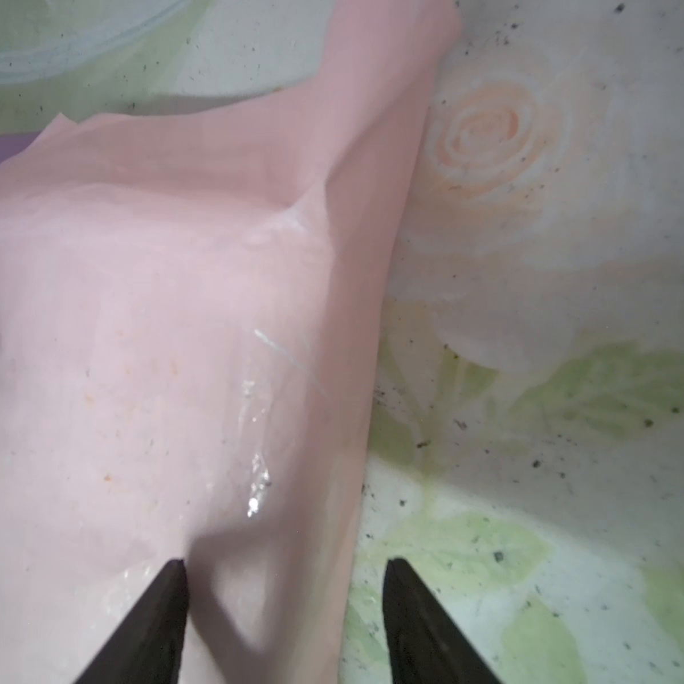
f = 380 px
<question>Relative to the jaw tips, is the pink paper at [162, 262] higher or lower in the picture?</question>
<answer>Higher.</answer>
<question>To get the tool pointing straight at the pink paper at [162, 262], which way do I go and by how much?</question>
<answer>Left 0.030 m, up 0.065 m.</answer>
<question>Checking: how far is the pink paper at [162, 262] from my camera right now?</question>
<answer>0.096 m.</answer>
